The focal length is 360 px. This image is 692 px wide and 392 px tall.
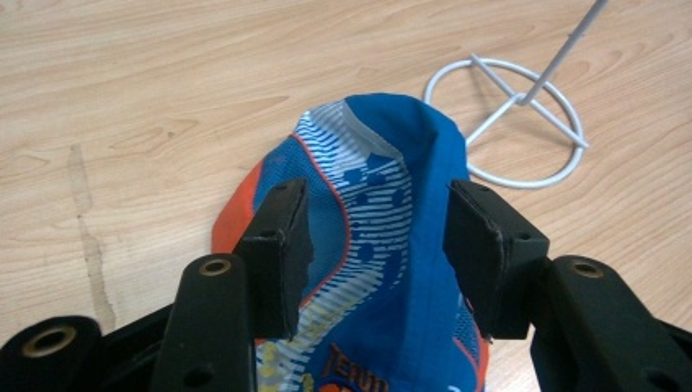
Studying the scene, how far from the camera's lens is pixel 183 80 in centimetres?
28.2

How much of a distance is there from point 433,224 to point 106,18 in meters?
0.336

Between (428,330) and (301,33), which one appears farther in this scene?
(301,33)

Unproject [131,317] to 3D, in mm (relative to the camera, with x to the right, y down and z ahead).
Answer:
(-121, 68, 199)

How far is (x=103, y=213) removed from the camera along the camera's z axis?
225 mm

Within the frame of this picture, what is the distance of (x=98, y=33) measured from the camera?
0.296m

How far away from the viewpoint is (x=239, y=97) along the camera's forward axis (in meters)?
0.281

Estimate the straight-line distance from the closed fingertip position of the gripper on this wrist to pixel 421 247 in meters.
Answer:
0.036

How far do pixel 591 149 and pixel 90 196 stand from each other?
0.381m

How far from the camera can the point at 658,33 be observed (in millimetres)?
387

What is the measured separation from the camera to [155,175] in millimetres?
241

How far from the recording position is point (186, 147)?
10.00 inches

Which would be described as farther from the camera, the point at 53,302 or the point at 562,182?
the point at 562,182

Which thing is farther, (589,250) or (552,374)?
(589,250)

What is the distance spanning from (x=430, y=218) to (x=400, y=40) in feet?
0.818

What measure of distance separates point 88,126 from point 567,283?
0.988 feet

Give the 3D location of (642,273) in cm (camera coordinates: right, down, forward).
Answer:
(20.8, 5.4, 24.7)

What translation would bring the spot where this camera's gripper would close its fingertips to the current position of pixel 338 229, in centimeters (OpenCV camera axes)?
(-1.4, 1.7, 8.9)

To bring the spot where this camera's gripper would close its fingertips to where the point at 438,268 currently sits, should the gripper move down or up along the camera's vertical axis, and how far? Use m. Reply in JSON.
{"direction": "down", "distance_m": 0.025}

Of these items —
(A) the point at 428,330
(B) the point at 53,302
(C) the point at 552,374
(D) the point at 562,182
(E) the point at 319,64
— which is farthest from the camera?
(E) the point at 319,64

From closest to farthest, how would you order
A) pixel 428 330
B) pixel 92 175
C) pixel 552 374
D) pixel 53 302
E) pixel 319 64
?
pixel 552 374 → pixel 428 330 → pixel 53 302 → pixel 92 175 → pixel 319 64

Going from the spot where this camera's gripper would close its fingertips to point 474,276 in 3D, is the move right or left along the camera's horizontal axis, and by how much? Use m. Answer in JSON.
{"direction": "right", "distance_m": 0.022}

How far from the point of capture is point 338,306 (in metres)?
0.172

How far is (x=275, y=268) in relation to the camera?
0.253ft

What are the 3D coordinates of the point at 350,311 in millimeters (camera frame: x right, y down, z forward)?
(2, 52, 162)

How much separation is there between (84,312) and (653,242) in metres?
0.381

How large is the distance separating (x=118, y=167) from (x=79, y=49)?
0.125 metres
